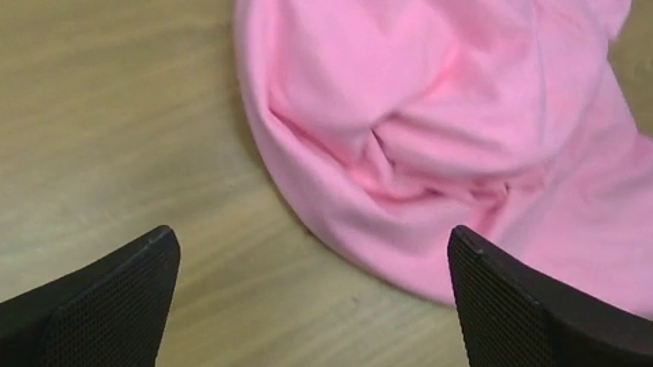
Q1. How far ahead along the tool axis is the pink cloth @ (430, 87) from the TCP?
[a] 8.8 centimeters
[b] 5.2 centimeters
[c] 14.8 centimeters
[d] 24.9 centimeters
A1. [c] 14.8 centimeters

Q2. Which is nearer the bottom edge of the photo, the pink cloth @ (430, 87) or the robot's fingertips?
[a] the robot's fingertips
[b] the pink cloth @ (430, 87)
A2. [a] the robot's fingertips

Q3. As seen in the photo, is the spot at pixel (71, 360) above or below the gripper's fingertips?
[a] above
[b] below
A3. [b] below

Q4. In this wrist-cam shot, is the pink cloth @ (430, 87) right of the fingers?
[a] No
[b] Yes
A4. [b] Yes

